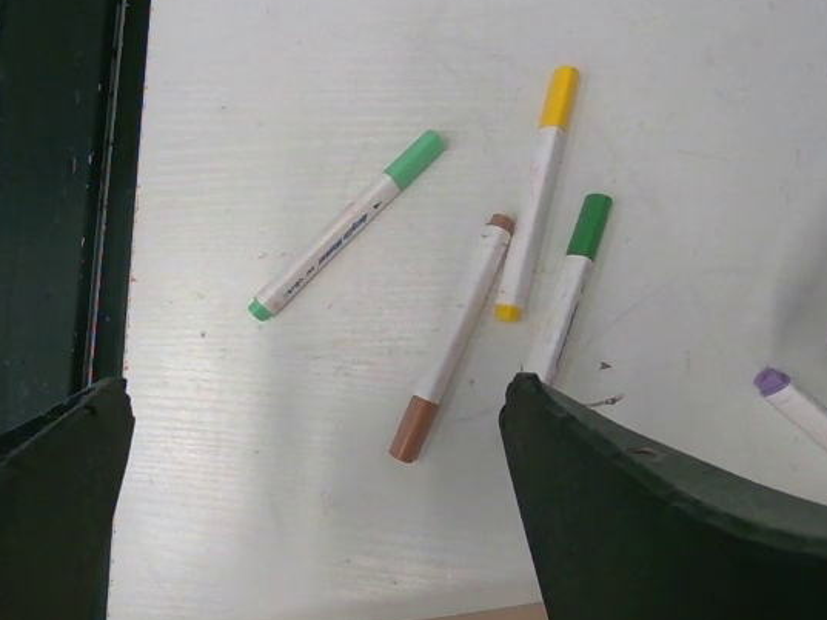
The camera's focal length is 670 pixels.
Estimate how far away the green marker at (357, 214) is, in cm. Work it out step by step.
Physical size ≈ 12.4 cm
Edge pixels: (254, 316), (439, 135)
Size in the image = sqrt((439 - 254)^2 + (316 - 135)^2) = 259 px
Depth = focal length * physical size / size in the image = 670 * 12.4 / 259 = 32.1 cm
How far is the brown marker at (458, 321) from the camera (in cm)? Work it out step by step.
Physical size ≈ 12.2 cm
Edge pixels: (401, 461), (503, 216)
Size in the image = sqrt((503 - 401)^2 + (461 - 216)^2) = 265 px
Depth = focal length * physical size / size in the image = 670 * 12.2 / 265 = 30.8 cm
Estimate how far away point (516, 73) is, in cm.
32.1
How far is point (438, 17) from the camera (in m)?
0.329
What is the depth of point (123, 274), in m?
0.344
